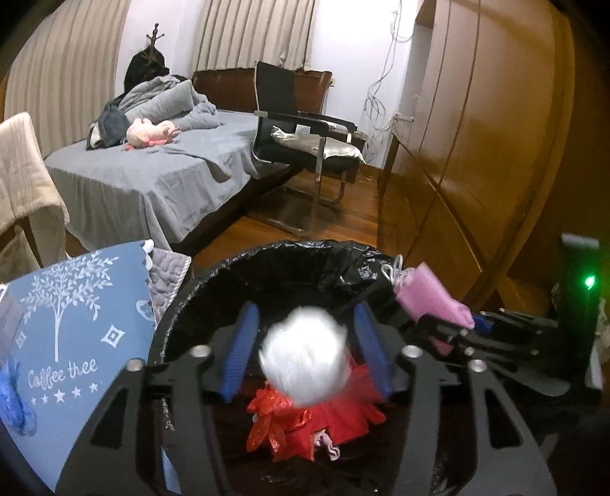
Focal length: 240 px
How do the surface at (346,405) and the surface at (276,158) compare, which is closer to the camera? The surface at (346,405).
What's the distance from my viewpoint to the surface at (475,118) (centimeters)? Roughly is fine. Roughly 36 cm.
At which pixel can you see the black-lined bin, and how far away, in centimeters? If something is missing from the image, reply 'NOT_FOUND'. (267,267), 31 cm
